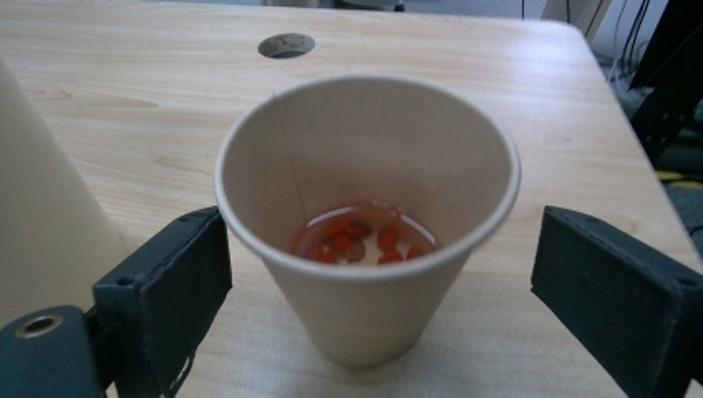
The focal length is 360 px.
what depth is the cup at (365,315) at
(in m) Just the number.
0.086
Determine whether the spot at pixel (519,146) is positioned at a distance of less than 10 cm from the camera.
no
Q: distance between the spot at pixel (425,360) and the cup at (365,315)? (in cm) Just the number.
6.3
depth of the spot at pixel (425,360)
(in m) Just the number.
0.134
